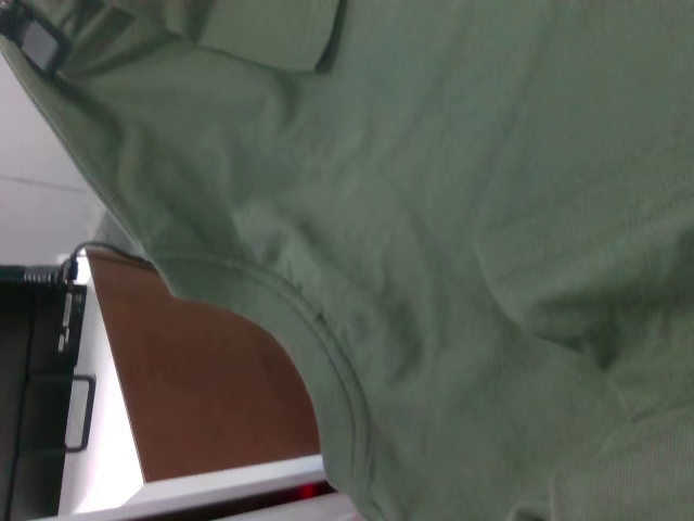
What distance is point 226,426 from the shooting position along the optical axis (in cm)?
37.8

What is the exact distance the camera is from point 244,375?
0.417 m

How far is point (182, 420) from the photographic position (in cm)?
37.0

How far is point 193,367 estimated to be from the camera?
405 mm

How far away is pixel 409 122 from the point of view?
26.8 centimetres

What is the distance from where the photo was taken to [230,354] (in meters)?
0.428
